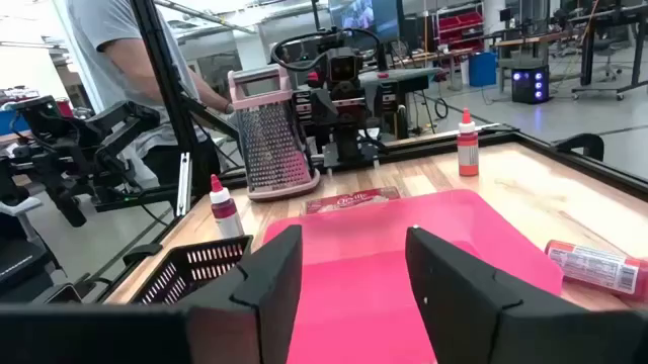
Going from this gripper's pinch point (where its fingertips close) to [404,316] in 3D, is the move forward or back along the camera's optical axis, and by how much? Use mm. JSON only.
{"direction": "forward", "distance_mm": 209}

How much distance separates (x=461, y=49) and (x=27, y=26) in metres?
5.189

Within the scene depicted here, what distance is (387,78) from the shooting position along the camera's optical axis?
21.98 inches

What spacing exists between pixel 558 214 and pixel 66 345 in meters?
0.518

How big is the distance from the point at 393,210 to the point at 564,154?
1.276ft

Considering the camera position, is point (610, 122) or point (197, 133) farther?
point (610, 122)

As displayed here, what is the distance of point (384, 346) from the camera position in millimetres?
290

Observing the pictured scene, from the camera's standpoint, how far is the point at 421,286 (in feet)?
0.303

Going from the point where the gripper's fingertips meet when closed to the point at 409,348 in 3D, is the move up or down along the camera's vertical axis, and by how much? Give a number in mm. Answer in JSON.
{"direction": "down", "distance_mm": 123}

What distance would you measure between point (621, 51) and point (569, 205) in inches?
243.87

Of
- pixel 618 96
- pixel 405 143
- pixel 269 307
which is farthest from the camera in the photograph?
pixel 618 96

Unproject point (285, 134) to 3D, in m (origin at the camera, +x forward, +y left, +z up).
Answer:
(0.642, 0.079, 0.098)

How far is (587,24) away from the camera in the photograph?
420.6 cm

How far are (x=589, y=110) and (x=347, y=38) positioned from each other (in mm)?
4090

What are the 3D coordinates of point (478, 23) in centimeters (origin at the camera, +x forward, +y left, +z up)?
(470.7, -220.7, 233.7)

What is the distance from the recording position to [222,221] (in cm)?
48.9

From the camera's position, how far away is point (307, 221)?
0.418 meters

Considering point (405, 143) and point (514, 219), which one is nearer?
point (514, 219)

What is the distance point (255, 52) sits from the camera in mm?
4310

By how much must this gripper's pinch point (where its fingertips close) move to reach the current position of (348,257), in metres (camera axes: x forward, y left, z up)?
(0.319, -0.020, -0.075)

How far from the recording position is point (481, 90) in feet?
17.003

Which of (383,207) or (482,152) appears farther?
(482,152)

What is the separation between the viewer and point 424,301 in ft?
0.296

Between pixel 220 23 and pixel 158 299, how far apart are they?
4.523 meters

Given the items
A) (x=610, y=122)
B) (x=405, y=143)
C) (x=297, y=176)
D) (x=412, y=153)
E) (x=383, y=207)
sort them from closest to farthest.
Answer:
(x=383, y=207), (x=297, y=176), (x=412, y=153), (x=405, y=143), (x=610, y=122)

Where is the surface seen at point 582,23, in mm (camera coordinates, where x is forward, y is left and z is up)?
(4297, -3391, 2136)

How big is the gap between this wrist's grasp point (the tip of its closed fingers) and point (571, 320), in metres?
0.069
